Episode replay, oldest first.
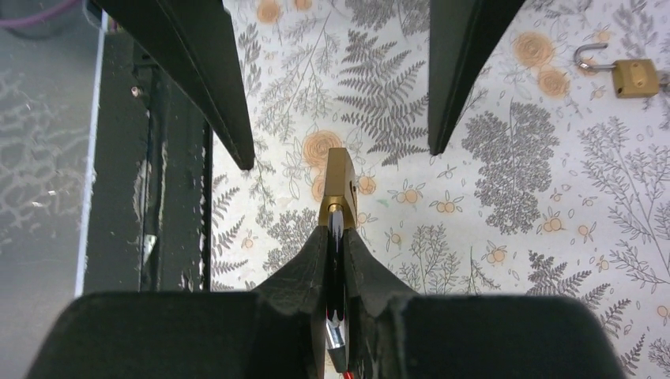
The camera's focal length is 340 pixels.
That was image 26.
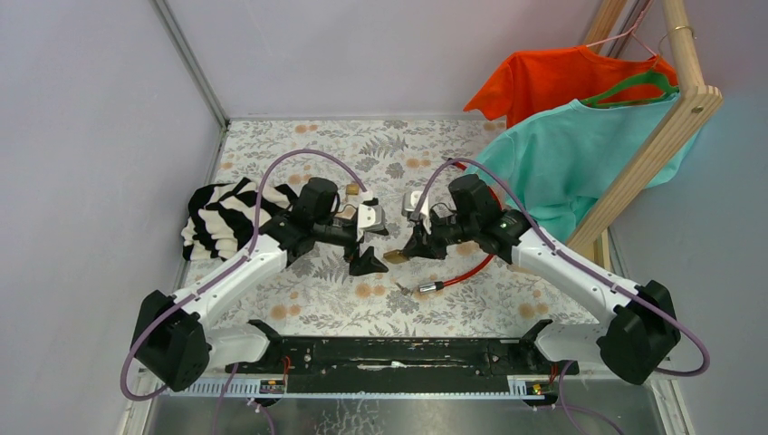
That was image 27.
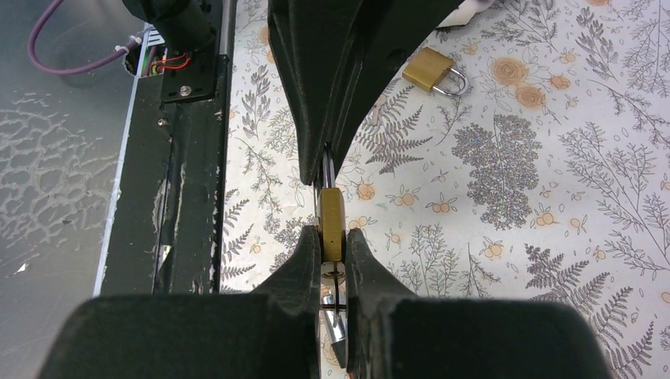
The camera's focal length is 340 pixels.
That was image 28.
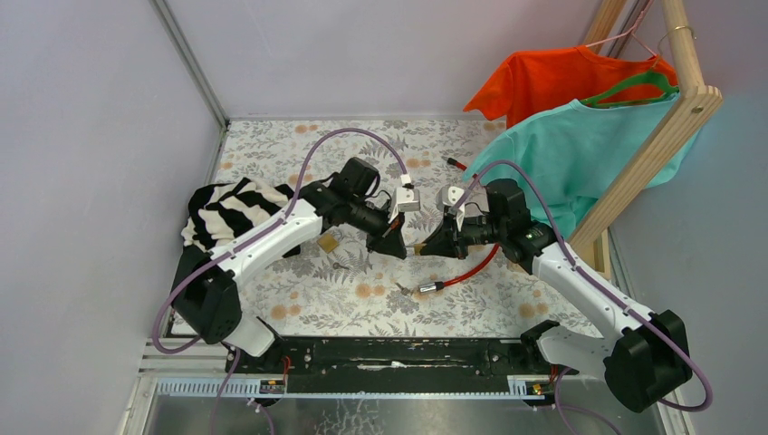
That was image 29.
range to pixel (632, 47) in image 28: 38.3 cm
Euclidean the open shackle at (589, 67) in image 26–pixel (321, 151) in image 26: 27.9 cm
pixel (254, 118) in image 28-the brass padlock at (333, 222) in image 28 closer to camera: the brass padlock at (333, 222) in image 28
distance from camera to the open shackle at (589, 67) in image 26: 33.5 cm
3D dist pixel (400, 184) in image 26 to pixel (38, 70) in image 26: 42.7 cm
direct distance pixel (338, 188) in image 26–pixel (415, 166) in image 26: 19.5 cm
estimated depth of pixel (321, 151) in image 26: 34.2 cm
